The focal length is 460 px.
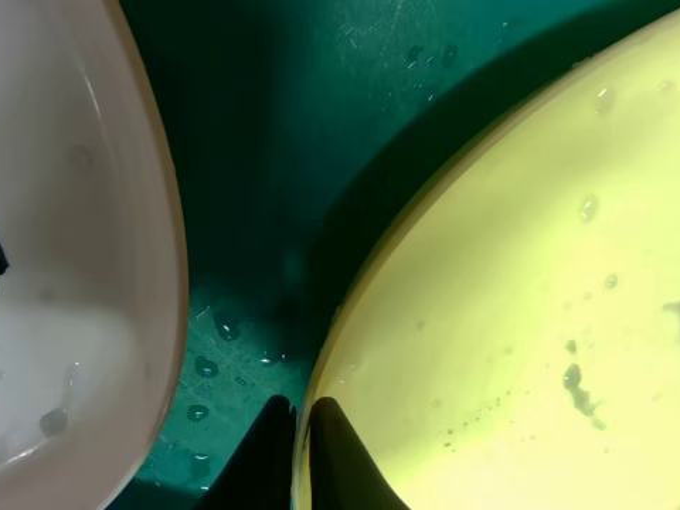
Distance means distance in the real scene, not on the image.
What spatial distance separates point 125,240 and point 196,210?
0.55 inches

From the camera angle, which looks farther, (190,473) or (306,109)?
(190,473)

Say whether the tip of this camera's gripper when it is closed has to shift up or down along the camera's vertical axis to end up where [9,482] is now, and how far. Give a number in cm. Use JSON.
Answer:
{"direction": "down", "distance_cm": 1.9}

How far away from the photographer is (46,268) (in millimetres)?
79

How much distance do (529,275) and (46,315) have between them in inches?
3.95

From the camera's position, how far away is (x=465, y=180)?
93 mm

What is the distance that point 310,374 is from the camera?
0.355 ft

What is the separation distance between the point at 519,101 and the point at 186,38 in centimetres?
6.1

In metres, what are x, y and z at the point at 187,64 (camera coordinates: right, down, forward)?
(-0.025, -0.032, 0.075)

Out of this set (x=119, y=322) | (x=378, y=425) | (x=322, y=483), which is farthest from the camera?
(x=378, y=425)

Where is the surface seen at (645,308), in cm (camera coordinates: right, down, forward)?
(7.3, 1.3, 11.6)

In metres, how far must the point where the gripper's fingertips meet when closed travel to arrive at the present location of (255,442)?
0.025

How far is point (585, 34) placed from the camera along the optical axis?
0.285 ft

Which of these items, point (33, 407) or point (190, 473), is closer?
point (33, 407)

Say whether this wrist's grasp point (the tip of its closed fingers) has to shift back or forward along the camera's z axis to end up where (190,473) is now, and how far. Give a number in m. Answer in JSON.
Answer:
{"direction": "forward", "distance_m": 0.022}

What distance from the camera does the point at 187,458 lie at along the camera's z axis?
4.48 inches

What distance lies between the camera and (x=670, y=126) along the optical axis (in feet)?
0.316

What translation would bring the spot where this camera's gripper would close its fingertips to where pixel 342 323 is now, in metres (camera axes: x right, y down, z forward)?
(0.009, -0.019, 0.006)

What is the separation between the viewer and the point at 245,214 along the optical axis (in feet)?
0.288

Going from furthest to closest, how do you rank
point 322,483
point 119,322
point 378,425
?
point 378,425
point 119,322
point 322,483

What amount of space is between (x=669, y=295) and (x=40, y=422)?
149mm

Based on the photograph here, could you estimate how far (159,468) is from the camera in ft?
0.373

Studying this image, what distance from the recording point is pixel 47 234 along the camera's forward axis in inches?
3.01

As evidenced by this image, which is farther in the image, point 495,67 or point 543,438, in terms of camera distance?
point 543,438

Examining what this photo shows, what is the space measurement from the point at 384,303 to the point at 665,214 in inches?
2.54

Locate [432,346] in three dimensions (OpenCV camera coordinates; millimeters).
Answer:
(21, 21, 108)

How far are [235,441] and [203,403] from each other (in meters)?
0.015
